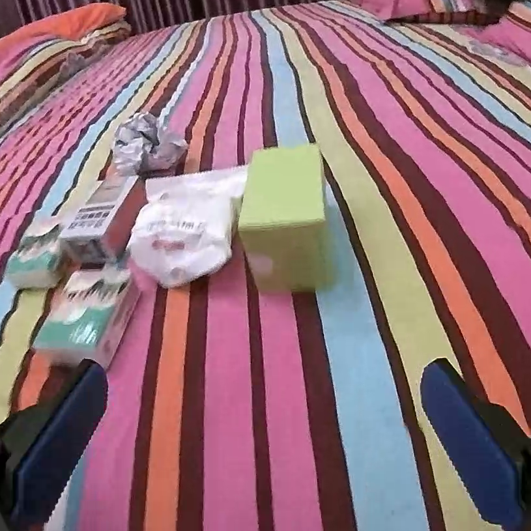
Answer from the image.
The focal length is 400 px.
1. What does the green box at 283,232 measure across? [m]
That'd be about 0.046 metres.
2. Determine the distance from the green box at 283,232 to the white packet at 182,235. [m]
About 0.077 metres, straight-line.
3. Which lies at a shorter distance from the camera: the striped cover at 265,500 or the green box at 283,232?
The nearer one is the striped cover.
